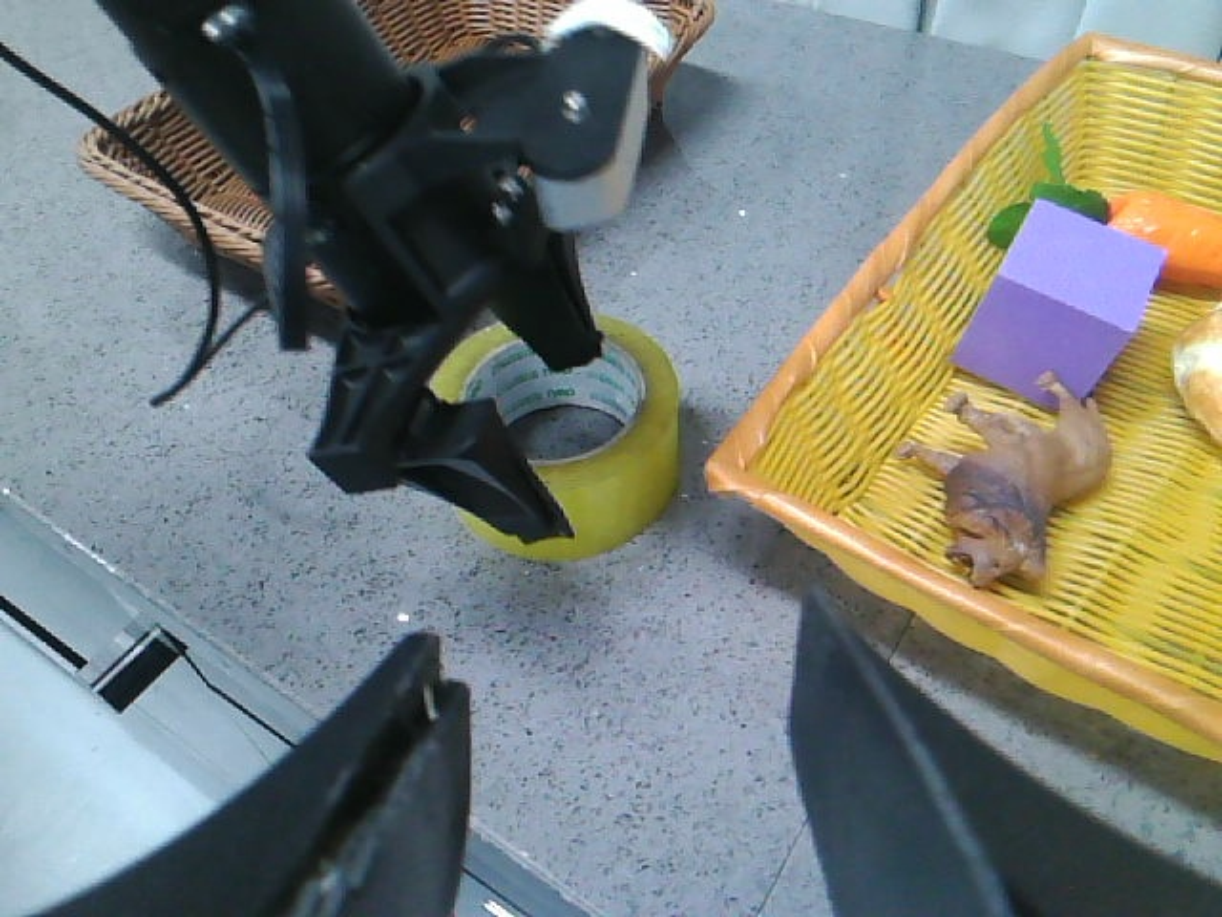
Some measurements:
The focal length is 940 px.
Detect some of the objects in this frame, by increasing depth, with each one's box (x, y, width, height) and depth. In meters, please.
- yellow basket: [706, 34, 516, 726]; 0.358 m
- brown animal toy: [897, 373, 214, 215]; 0.361 m
- yellow tape roll: [432, 317, 248, 243]; 0.381 m
- purple cube: [953, 199, 214, 208]; 0.396 m
- bread: [1172, 306, 50, 137]; 0.409 m
- orange carrot: [1109, 191, 113, 96]; 0.451 m

